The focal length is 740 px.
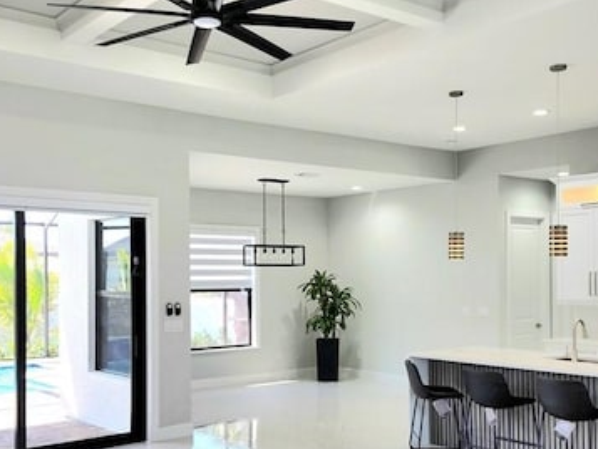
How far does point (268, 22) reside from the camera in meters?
3.98

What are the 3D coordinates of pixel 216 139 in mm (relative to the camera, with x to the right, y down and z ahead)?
(-822, -837, 7444)

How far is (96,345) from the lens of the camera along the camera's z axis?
7.14 m

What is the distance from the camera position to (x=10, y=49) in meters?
5.33

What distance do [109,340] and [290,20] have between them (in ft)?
13.6

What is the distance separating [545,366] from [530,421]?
2.03ft

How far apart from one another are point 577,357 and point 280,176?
4.37 m

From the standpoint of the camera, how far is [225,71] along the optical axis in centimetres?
656

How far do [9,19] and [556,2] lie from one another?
12.2 feet

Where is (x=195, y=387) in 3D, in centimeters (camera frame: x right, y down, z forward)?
(-140, 221, 988)

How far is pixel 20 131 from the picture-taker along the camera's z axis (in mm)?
6119

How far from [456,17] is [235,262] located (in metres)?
6.00

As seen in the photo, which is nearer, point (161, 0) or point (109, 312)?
point (161, 0)

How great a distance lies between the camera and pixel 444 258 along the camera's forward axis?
32.6ft

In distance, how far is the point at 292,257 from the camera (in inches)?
429

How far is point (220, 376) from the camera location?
10.1m

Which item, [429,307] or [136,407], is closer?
[136,407]

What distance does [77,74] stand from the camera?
5890 millimetres

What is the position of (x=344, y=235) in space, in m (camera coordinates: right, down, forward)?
(0.69, 0.18, 11.43)

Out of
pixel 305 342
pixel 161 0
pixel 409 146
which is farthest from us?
pixel 305 342

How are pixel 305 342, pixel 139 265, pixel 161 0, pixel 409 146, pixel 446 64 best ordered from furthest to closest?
pixel 305 342 > pixel 409 146 > pixel 139 265 > pixel 446 64 > pixel 161 0

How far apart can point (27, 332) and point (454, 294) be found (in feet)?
18.5

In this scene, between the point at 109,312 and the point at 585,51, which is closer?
the point at 585,51
